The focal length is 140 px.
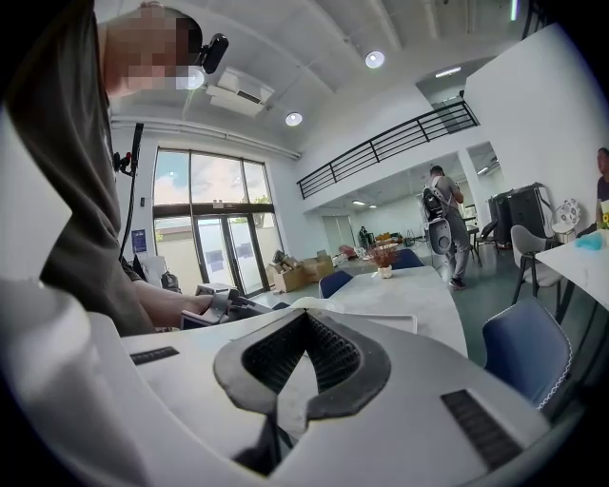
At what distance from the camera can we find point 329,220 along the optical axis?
6875mm

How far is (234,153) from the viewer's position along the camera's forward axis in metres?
3.898

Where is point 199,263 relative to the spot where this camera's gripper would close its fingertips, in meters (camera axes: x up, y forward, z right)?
(-0.516, 2.801, -2.504)

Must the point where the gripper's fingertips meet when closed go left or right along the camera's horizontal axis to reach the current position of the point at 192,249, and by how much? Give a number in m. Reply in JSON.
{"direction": "left", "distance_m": 2.662}

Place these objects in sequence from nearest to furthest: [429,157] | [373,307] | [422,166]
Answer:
[373,307], [429,157], [422,166]

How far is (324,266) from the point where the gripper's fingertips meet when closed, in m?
4.185

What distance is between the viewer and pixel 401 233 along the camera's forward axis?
22.893 ft

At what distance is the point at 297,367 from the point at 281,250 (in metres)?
4.533

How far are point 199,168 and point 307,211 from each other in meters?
3.965

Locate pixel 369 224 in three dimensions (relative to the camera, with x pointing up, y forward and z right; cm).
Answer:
(92.0, 801.2, 368.6)

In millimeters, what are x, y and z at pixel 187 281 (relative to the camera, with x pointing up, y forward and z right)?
(-937, 2662, -2683)

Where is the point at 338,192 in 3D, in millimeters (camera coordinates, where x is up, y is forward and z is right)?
(1556, 4575, 1046)

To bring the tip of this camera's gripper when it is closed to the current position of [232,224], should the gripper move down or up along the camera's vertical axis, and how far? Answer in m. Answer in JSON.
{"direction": "up", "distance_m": 0.465}

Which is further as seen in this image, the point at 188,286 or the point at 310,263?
the point at 310,263

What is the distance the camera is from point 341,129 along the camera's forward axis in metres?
4.052

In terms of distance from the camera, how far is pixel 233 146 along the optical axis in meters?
3.720

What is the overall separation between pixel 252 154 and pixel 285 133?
75.68 inches

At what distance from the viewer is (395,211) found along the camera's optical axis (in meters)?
6.974

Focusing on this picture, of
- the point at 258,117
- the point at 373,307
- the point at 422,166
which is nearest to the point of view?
the point at 373,307

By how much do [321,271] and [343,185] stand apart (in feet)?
9.091

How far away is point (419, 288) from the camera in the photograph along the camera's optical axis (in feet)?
2.057

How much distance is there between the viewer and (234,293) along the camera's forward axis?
0.878ft

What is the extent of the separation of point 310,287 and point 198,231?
3.137 meters

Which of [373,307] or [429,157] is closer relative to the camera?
[373,307]

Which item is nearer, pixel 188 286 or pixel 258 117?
pixel 188 286

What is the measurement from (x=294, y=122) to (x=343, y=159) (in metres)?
1.935

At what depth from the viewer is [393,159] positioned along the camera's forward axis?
3255mm
